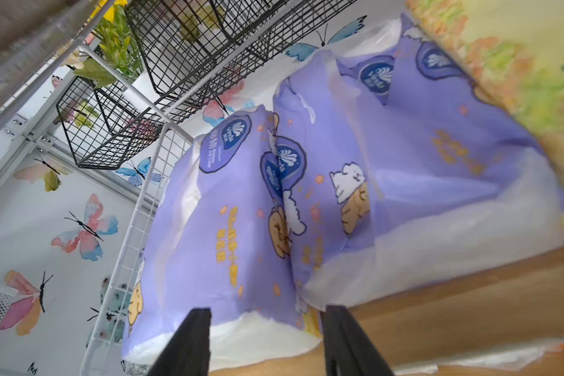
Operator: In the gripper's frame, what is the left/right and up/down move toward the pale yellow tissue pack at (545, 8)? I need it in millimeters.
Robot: right 94, up 88
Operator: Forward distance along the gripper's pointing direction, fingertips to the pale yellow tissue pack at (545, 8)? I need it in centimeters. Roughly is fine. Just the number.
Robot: 4
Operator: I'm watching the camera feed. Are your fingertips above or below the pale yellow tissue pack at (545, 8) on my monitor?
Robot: below
